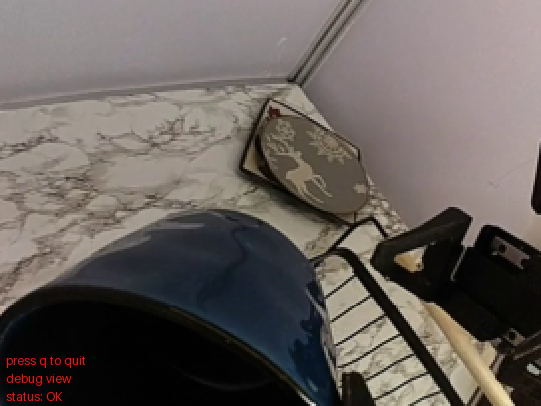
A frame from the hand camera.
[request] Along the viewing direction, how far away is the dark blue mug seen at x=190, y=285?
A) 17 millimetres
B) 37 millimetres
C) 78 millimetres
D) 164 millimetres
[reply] C
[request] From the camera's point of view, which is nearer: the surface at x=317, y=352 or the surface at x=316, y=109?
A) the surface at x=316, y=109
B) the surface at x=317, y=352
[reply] B
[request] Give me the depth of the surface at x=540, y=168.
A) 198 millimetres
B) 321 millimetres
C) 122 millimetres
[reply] A
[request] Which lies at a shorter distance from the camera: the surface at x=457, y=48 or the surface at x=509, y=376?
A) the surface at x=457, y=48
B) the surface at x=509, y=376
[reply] B
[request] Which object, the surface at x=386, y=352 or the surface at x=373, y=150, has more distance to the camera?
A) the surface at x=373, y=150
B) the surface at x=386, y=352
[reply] A
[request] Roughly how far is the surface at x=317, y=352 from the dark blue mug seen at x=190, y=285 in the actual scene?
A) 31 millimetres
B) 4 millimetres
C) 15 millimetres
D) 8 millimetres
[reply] A
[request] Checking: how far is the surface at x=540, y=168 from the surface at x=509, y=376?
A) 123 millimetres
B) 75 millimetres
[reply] A
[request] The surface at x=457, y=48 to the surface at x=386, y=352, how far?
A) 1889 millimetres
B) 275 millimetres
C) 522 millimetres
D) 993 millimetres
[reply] C
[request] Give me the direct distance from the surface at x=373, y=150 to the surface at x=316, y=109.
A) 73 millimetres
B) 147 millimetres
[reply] B
